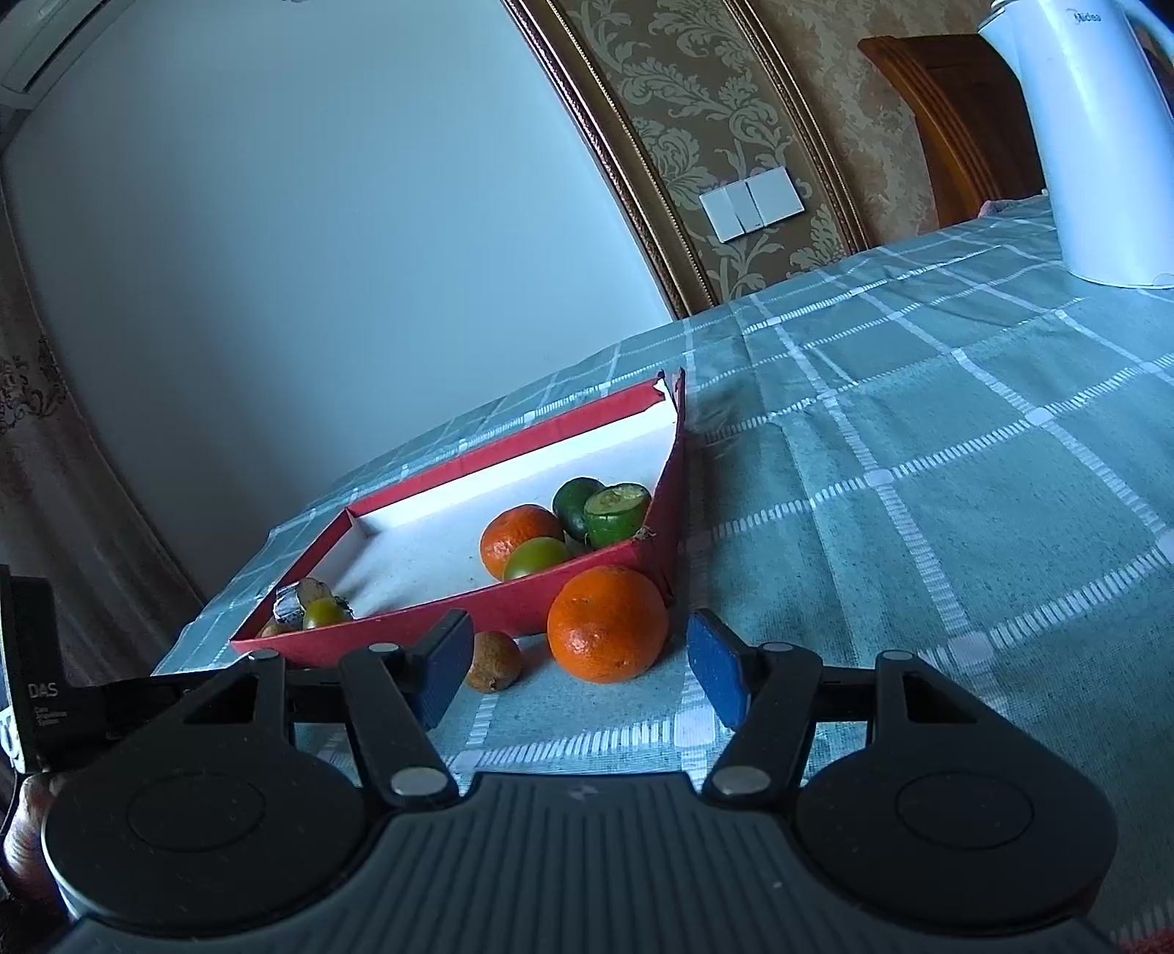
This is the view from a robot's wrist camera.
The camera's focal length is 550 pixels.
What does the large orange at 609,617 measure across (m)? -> Close to 0.043 m.
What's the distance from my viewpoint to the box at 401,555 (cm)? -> 40.9 cm from the camera.
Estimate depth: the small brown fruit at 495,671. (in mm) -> That's 216 mm.
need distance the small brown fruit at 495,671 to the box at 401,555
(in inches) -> Approximately 8.7 in.
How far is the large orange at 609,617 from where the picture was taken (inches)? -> The camera is 7.3 in from the large orange at 609,617.
